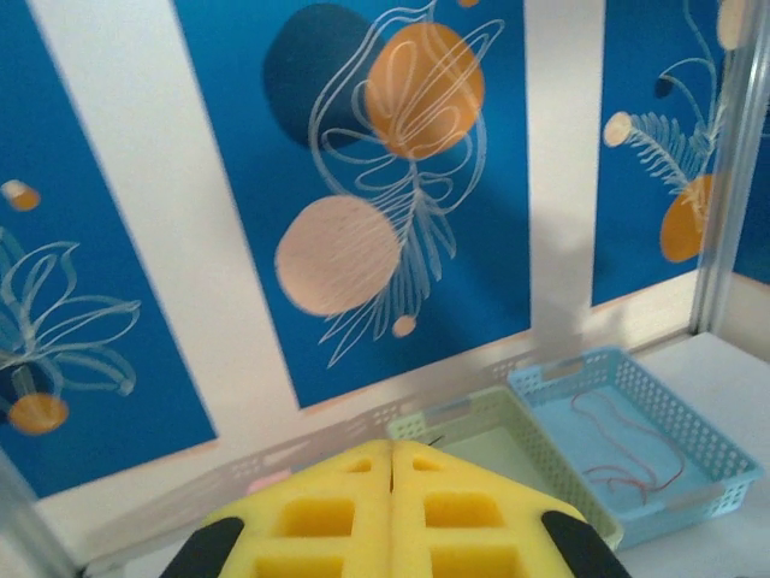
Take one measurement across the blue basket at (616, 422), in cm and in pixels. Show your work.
Actual size ≈ 29.0 cm
Edges: (585, 353), (700, 520)
Size in pixels = √((700 − 585)² + (520 − 353)²) = 203 px
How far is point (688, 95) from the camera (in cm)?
73.6
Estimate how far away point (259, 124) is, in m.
0.550
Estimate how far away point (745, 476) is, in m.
0.566
